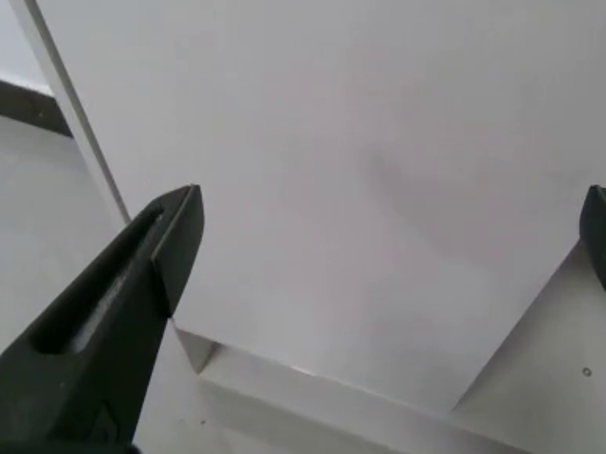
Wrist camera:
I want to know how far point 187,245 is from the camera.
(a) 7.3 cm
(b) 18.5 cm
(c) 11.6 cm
(c) 11.6 cm
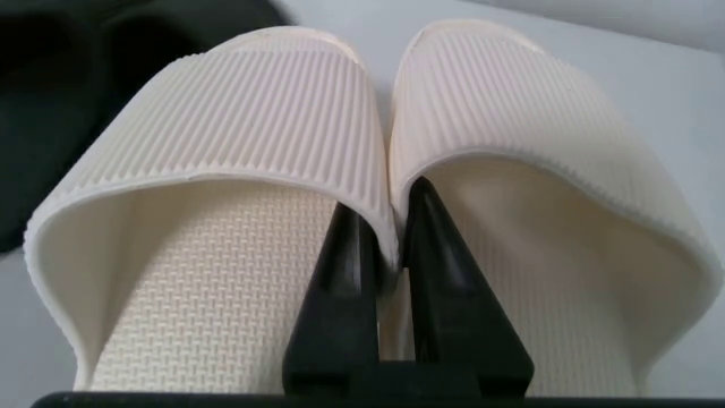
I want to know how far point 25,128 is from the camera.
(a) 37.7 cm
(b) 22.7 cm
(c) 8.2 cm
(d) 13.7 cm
(b) 22.7 cm
